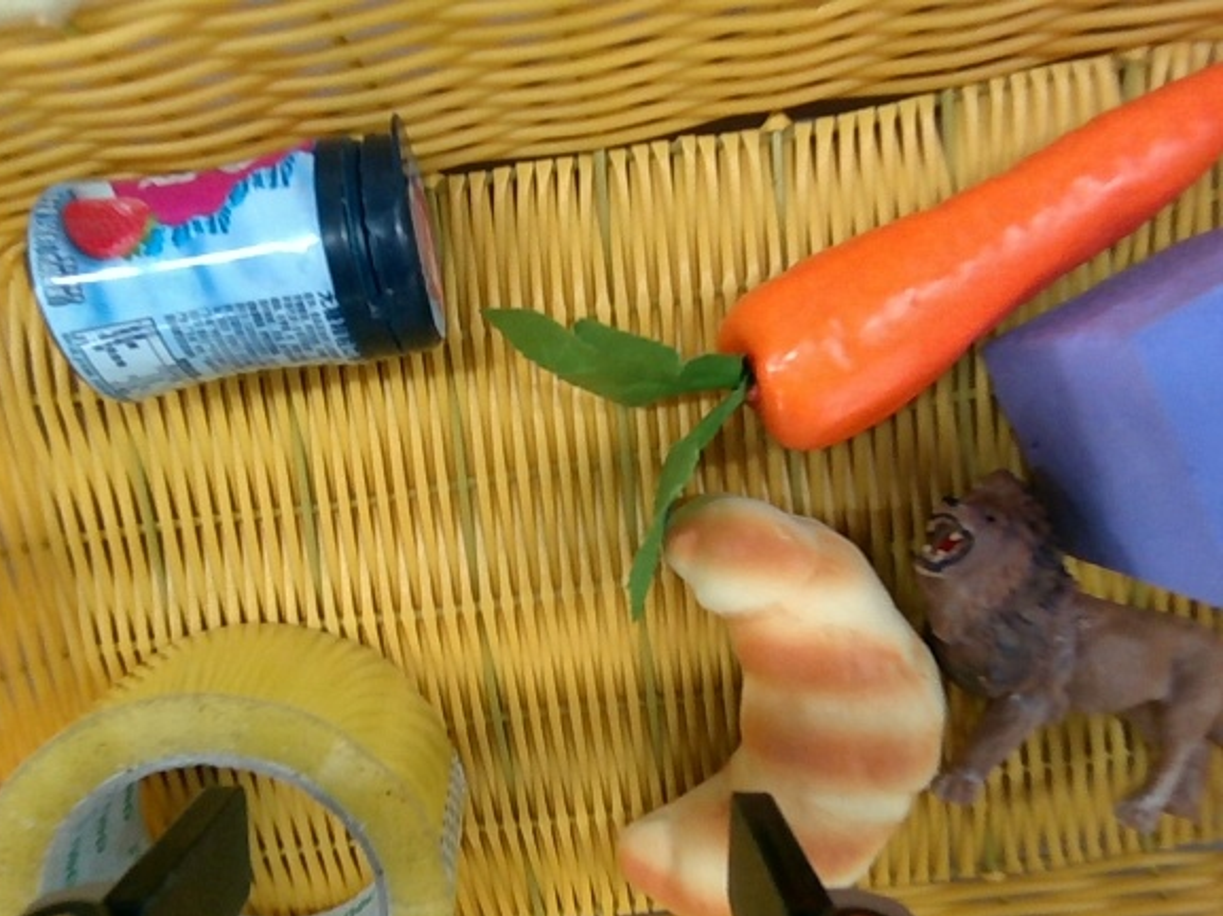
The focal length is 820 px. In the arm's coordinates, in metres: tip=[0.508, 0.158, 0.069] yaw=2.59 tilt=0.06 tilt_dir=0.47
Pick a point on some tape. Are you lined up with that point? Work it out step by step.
Tape: at (422, 785)
Where the gripper would land: (517, 682)
Error right in the image ≈ -0.021 m
Error up in the image ≈ -0.012 m
Image right, in the arm's axes = (cos(yaw), sin(yaw)) = (cos(2.59), sin(2.59)) = (-0.852, 0.524)
Image up, in the arm's axes = (-sin(yaw), cos(yaw)) = (-0.524, -0.852)
Move = error right × image right + error up × image up = -0.021 × (-0.852, 0.524) + (-0.012) × (-0.524, -0.852) = (0.024, -0.001) m
Goal = tip + move = (0.508, 0.158) + (0.024, -0.001) = (0.532, 0.157) m
Distance to move = √(0.024² + (-0.001)²) = 0.024 m
Lined up (within 0.02 m)? 0.024 ≥ 0.02, so no
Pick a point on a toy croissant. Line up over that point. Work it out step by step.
Toy croissant: at (812, 711)
Where the gripper would land: (517, 682)
Error right in the image ≈ 0.072 m
Error up in the image ≈ 0.007 m (measured in the arm's xy plane; from this camera angle, the point appears below the landing spot)
Image right, in the arm's axes = (cos(yaw), sin(yaw)) = (cos(2.59), sin(2.59)) = (-0.852, 0.524)
Image up, in the arm's axes = (-sin(yaw), cos(yaw)) = (-0.524, -0.852)
Move = error right × image right + error up × image up = 0.072 × (-0.852, 0.524) + 0.007 × (-0.524, -0.852) = (-0.065, 0.032) m
Goal = tip + move = (0.508, 0.158) + (-0.065, 0.032) = (0.443, 0.190) m
Distance to move = √((-0.065)² + 0.032²) = 0.072 m
Lined up before the move (within 0.02 m)? 0.072 ≥ 0.02, so no
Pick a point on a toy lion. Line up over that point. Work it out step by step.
Toy lion: at (1056, 637)
Where the gripper would land: (517, 682)
Error right in the image ≈ 0.131 m
Error up in the image ≈ 0.023 m
Image right, in the arm's axes = (cos(yaw), sin(yaw)) = (cos(2.59), sin(2.59)) = (-0.852, 0.524)
Image up, in the arm's axes = (-sin(yaw), cos(yaw)) = (-0.524, -0.852)
Move = error right × image right + error up × image up = 0.131 × (-0.852, 0.524) + 0.023 × (-0.524, -0.852) = (-0.124, 0.049) m
Goal = tip + move = (0.508, 0.158) + (-0.124, 0.049) = (0.384, 0.207) m
Distance to move = √((-0.124)² + 0.049²) = 0.133 m
Lined up before the move (within 0.02 m)? 0.133 ≥ 0.02, so no
